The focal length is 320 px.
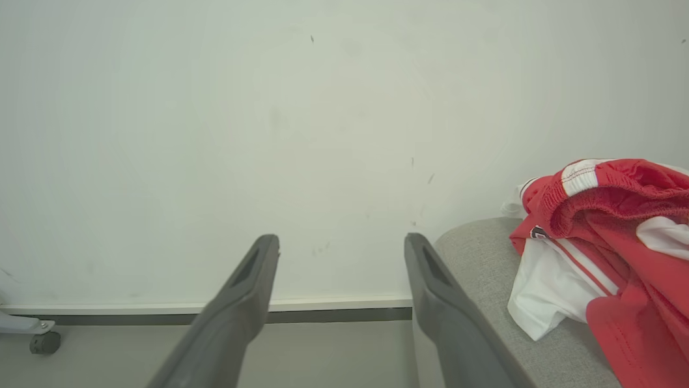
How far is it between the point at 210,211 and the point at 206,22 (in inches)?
13.10

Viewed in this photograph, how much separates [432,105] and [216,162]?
0.40 metres

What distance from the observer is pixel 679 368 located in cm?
17.8

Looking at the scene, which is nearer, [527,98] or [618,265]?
[618,265]

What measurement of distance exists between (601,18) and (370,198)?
0.44m

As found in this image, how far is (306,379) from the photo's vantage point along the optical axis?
1.988ft

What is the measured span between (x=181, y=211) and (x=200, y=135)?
0.17m

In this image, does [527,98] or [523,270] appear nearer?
[523,270]

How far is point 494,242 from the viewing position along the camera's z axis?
0.39 m

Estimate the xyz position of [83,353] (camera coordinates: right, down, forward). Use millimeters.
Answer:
(-654, 392, 727)

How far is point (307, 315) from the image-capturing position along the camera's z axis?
0.73 metres

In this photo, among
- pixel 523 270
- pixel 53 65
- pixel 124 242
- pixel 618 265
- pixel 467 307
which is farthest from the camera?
pixel 124 242

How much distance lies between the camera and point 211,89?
1.839ft

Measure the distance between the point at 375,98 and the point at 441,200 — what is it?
22.0cm

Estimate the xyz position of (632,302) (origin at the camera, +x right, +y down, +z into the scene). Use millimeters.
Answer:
(208, 77, 207)

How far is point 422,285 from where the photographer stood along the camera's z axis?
87 millimetres

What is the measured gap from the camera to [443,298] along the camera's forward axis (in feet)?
0.26

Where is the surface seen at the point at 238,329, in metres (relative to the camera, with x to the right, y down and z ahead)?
(-0.028, 0.035, 0.078)

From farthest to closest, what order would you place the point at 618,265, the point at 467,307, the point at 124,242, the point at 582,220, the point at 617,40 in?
the point at 124,242 → the point at 617,40 → the point at 582,220 → the point at 618,265 → the point at 467,307

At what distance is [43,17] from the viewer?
1.764 feet

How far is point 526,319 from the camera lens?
0.843 ft

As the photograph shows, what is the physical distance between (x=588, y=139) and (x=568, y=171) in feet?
1.18

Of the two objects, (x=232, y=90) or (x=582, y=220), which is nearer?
(x=582, y=220)
